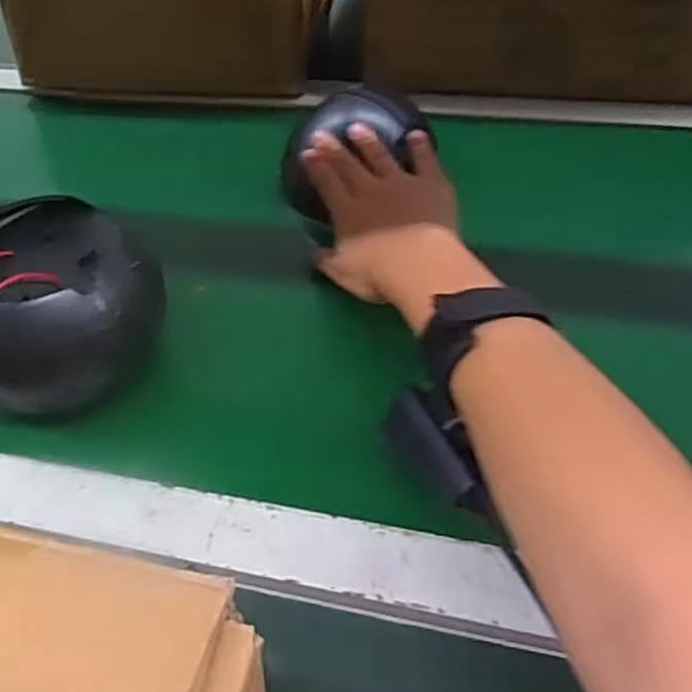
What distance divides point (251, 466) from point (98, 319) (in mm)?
168

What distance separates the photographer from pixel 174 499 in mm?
395

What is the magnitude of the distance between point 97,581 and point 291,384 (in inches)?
11.62

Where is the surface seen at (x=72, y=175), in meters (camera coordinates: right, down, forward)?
(-0.291, -0.181, 0.757)

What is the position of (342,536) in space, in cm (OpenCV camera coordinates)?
(-0.5, 9.3, 38.5)

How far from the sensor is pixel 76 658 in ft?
0.654

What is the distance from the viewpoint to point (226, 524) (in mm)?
386

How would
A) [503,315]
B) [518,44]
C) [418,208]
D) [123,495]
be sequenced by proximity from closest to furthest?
1. [503,315]
2. [123,495]
3. [418,208]
4. [518,44]

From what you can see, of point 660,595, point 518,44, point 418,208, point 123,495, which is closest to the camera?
point 660,595

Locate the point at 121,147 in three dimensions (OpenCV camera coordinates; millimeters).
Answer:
(-234, -207, 746)

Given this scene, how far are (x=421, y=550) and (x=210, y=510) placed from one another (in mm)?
107

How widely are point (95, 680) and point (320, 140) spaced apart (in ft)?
1.359

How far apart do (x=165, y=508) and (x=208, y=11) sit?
1.473 feet

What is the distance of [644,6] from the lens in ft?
2.014

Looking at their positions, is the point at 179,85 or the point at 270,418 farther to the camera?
the point at 179,85

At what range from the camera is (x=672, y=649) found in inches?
8.71

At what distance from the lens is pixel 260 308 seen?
0.517 meters

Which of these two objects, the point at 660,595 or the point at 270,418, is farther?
the point at 270,418

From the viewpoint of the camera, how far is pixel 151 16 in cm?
64.2

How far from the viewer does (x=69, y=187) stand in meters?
0.763

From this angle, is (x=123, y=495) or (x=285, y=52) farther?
(x=285, y=52)

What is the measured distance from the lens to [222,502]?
394mm

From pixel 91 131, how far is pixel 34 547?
59.7 centimetres
